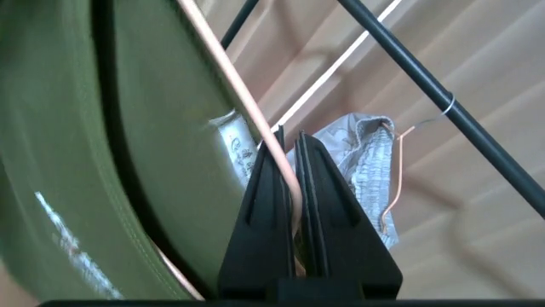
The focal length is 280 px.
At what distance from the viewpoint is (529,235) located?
0.501 metres

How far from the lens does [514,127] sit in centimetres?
46.9

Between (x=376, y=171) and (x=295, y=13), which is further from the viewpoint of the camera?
(x=295, y=13)

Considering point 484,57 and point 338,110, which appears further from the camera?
point 338,110

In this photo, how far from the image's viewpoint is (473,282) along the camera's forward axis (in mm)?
577

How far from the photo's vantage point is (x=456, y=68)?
1.621 feet

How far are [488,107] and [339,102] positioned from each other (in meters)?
0.278

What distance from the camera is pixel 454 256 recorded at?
1.930 feet

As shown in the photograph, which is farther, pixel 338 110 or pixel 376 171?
pixel 338 110

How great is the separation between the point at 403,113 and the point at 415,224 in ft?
0.829

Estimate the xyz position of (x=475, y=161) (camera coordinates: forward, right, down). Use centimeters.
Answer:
(51.4, 38.2, 1.5)

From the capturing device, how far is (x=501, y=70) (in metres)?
0.458

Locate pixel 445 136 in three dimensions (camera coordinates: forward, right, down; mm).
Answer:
(527, 333, -34)

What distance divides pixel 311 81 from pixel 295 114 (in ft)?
0.335

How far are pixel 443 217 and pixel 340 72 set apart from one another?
14.91 inches

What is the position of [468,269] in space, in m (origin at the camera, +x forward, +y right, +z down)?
(0.576, 0.413, 0.241)

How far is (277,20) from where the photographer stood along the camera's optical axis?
654 mm

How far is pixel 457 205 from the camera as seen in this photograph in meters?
0.557

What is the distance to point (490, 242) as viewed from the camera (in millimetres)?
540

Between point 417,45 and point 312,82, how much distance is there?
0.232 meters

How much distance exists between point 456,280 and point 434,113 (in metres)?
0.369
